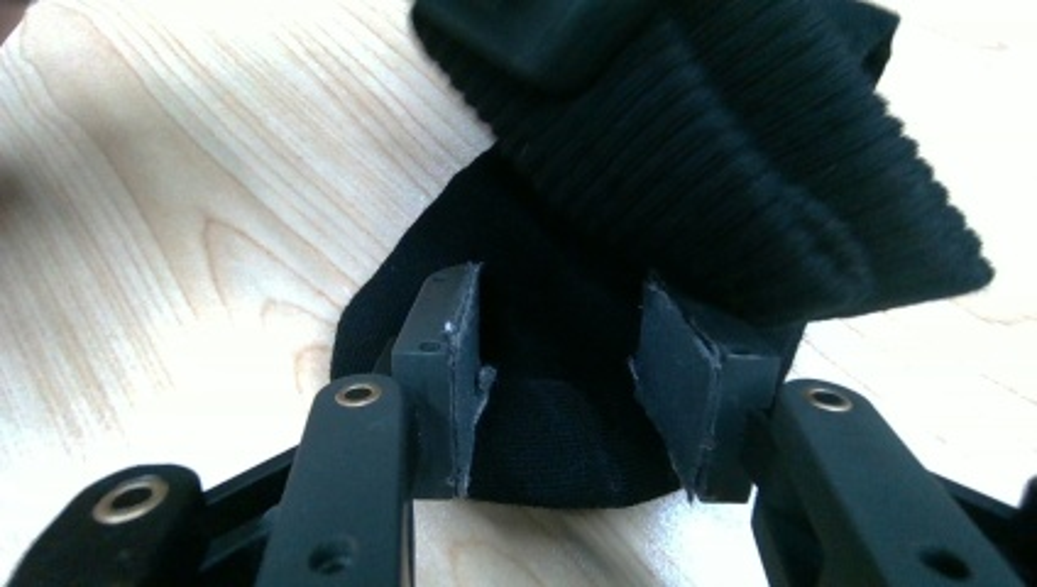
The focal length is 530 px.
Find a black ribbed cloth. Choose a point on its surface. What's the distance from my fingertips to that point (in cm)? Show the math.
Where the fingertips would meet: at (559, 324), depth ≈ 11.2 cm
Black ribbed cloth: at (725, 172), depth ≈ 7.5 cm
Forward = object depth - fingertip depth = 7.5 - 11.2 = -3.7 cm
Right of the fingertips ≈ 2.1 cm
Down from the fingertips ≈ -2.4 cm
Distance = √(forward² + right² + down²) = √((-3.7)² + 2.1² + (-2.4)²) = 4.9 cm
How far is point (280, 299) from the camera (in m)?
0.119
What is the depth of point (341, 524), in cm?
4.7
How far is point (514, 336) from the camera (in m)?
0.101
